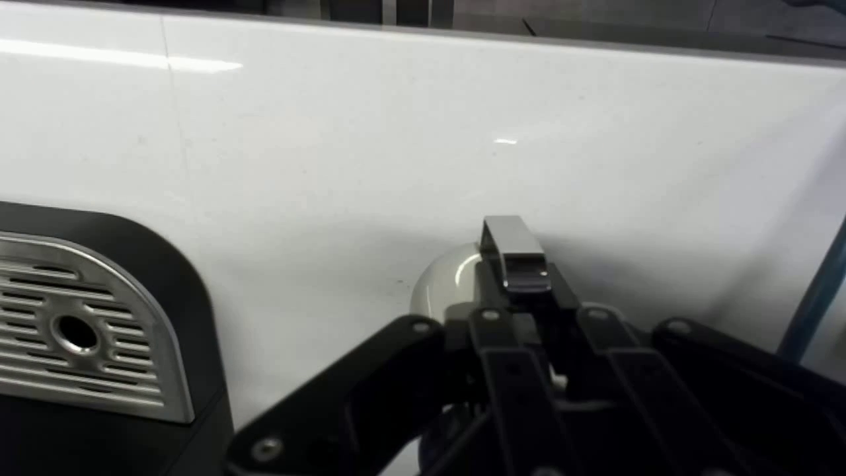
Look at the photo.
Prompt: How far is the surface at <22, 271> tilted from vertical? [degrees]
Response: 89

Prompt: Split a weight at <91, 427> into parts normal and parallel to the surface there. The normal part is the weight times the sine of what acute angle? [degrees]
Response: 3

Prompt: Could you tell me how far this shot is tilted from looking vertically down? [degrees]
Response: 27

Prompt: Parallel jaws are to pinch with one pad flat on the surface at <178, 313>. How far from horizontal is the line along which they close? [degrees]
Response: 1

